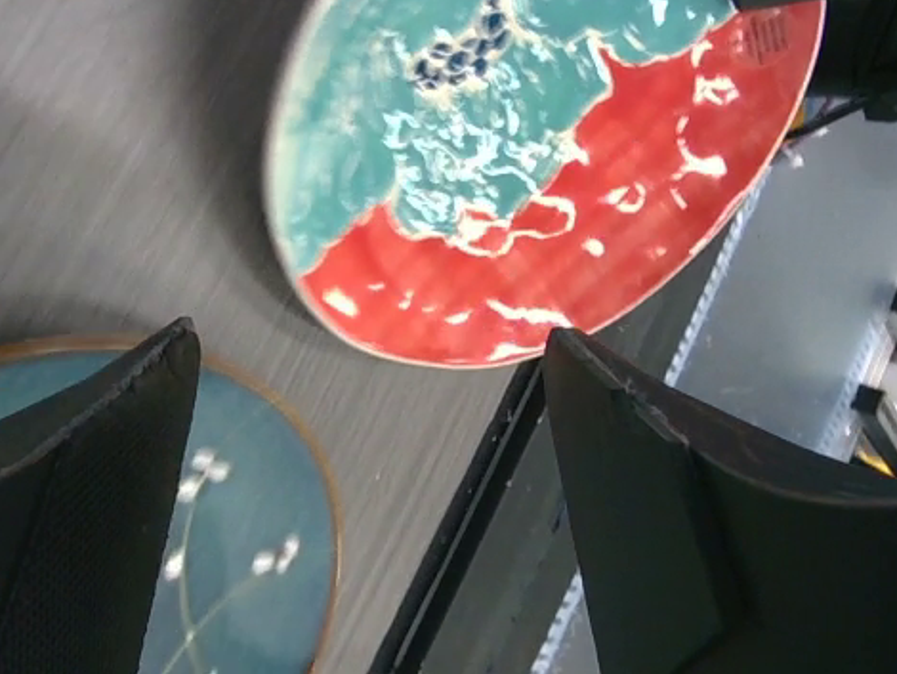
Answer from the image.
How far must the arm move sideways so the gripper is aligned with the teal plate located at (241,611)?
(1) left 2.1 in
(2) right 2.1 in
(1)

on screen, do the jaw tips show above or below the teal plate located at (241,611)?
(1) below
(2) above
(2)

